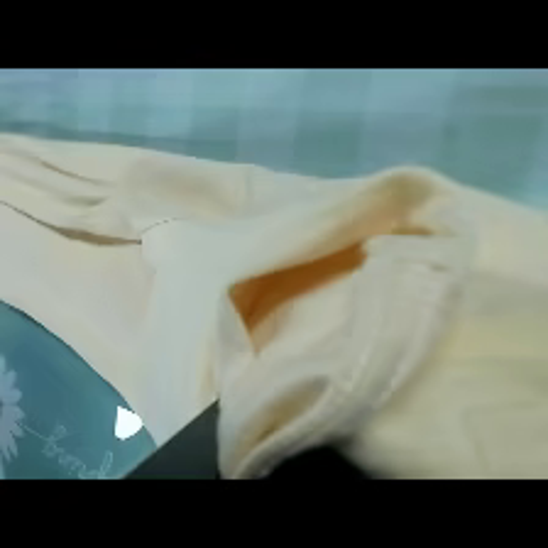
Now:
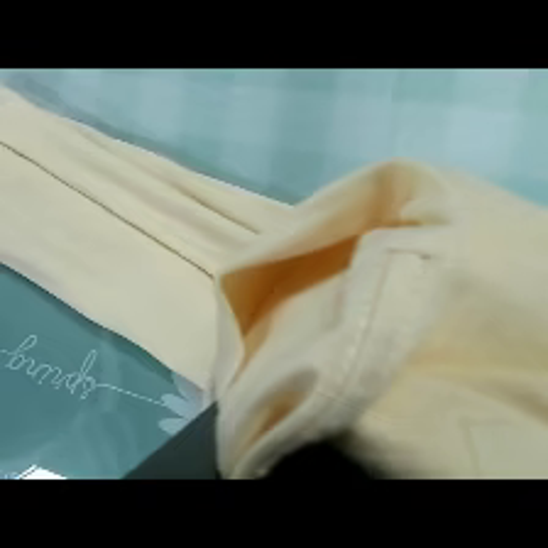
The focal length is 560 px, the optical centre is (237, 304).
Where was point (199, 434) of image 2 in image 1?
on the gripper
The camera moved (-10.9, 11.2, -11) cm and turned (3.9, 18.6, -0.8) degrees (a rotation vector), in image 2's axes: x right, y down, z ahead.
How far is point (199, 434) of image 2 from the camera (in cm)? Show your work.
In image 1: it moves with the camera, so can't triangulate
Estimated depth ~ 15.8 cm
